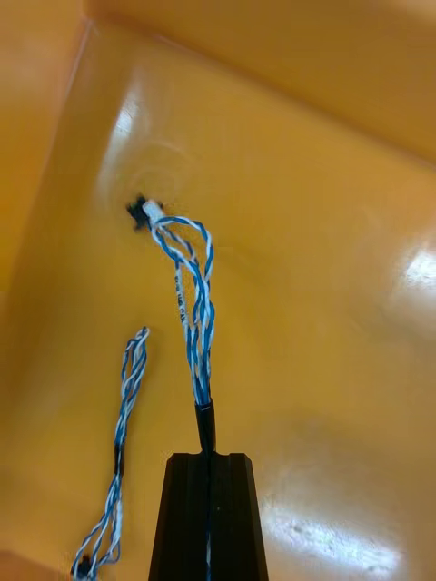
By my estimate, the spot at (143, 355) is 15.8 cm from the camera.
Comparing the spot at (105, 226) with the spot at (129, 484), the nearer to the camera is the spot at (105, 226).
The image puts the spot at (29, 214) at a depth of 15.3 cm.
